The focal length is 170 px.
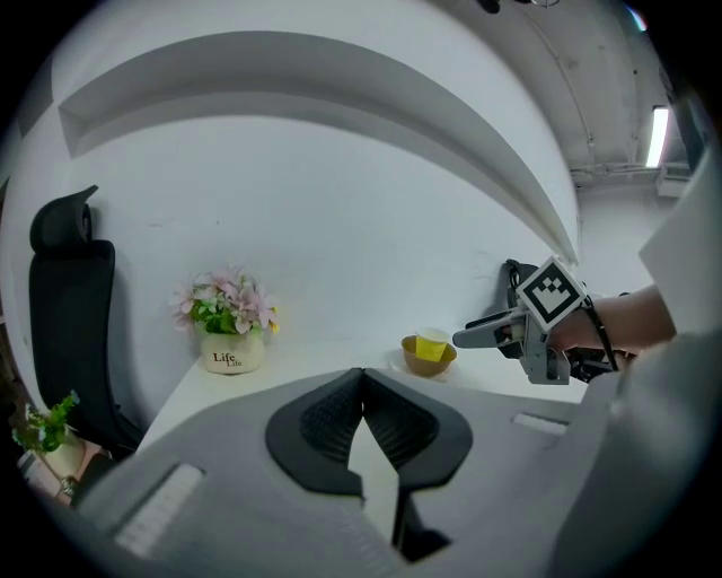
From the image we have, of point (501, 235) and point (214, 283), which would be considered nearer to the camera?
point (214, 283)

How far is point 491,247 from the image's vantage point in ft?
2.058

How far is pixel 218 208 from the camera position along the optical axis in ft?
0.919

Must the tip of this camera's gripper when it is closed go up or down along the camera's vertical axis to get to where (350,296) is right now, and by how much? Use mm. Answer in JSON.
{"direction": "up", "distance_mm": 31}

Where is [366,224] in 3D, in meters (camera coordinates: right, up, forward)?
(0.011, 0.158, 0.409)

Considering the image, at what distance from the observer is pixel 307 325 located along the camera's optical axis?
0.397 meters

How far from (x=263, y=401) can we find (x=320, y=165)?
1.446 feet

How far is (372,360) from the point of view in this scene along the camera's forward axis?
357 mm

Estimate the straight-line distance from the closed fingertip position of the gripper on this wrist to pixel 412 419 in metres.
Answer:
0.049

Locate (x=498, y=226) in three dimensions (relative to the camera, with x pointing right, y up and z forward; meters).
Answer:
(0.622, 0.279, 0.630)

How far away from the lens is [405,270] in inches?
18.62

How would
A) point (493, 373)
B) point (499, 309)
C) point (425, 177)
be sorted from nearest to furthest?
1. point (493, 373)
2. point (425, 177)
3. point (499, 309)

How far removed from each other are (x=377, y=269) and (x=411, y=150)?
376mm

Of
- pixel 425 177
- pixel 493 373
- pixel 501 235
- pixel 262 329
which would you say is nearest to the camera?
pixel 262 329

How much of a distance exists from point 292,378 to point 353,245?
317 mm

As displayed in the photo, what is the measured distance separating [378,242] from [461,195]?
38.9 centimetres

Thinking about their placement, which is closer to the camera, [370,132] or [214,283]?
[214,283]

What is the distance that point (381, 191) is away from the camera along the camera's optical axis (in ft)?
1.338

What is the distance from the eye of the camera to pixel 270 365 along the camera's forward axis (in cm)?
29.8

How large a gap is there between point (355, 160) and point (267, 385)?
20.46 inches

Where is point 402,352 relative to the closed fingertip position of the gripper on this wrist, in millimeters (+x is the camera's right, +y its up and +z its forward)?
(91, -106, 285)

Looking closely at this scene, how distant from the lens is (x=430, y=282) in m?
0.516

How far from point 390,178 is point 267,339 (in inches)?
20.28

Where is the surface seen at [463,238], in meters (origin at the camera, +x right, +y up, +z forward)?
(0.363, 0.175, 0.546)

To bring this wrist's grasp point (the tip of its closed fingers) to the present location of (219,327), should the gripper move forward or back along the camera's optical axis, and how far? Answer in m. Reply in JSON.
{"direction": "forward", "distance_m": 0.123}

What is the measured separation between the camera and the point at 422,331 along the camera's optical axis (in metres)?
0.343

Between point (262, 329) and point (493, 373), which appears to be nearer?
point (262, 329)
